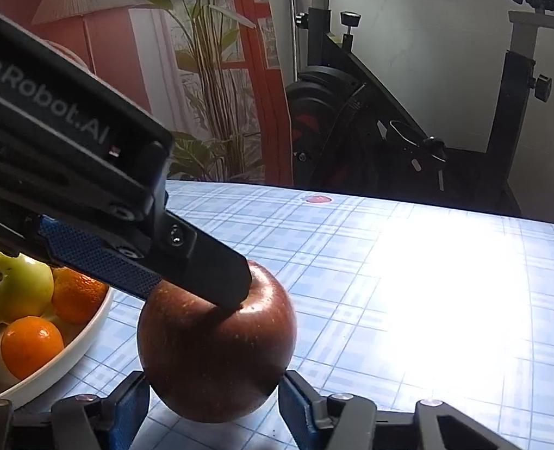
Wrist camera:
**how far away is point (84, 322) from the camera in this shot
No need to be exact.**
~22cm.

**how far away is point (136, 391) from the camera in this shot
No need to be exact.**
~11cm.

**how far away is point (266, 275) from the camera in this shot
No need to be exact.**
~14cm.

**how far away is point (428, 260) from the camera in this shot
No need to be exact.**
~27cm.

**how far away is point (375, 363) from the camera in this shot
No need to be exact.**
~19cm.

**how far away is point (522, 245) from the camera in this shot
No need to be exact.**
~28cm.

**depth from camera for point (334, 364)
No need to be exact.**
~19cm.

